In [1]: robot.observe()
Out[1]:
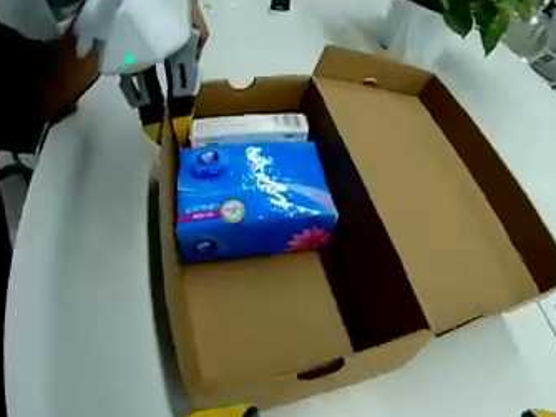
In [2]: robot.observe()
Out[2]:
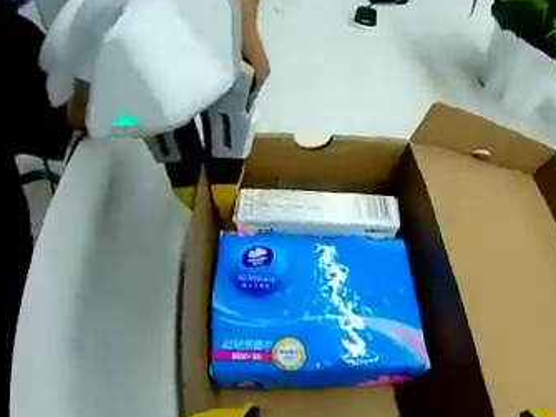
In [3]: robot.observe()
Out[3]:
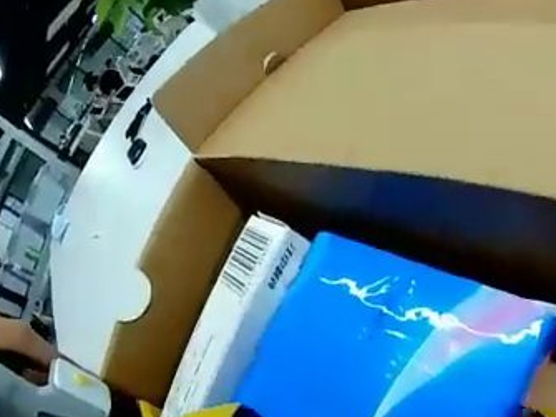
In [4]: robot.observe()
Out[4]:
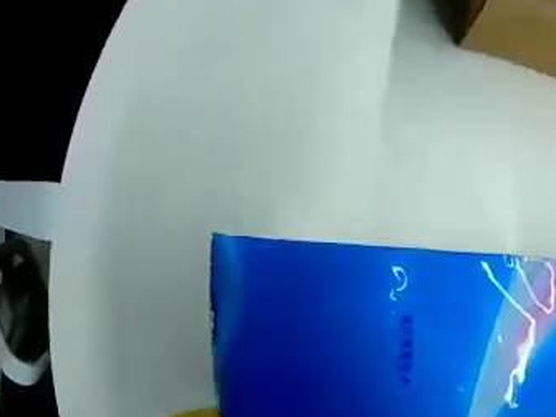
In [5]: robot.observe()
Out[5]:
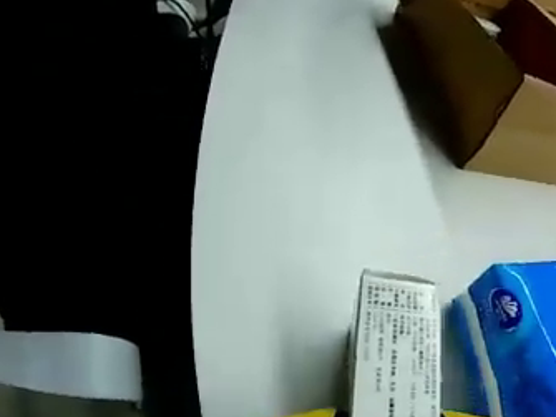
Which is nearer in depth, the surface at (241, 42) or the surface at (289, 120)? the surface at (289, 120)
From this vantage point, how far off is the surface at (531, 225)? 21 cm
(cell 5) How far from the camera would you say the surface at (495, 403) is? 12 cm
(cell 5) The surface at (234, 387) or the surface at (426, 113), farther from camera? the surface at (426, 113)
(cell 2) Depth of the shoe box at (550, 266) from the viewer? 20 cm
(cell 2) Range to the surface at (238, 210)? 24 cm
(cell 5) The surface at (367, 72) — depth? 30 cm
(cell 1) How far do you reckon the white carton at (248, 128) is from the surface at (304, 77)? 9 cm
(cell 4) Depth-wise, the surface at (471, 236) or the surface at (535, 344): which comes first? the surface at (535, 344)
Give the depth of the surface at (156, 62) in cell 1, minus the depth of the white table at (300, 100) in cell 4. 9 cm
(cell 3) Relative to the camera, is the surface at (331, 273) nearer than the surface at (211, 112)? yes
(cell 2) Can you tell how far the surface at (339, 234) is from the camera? 24 cm
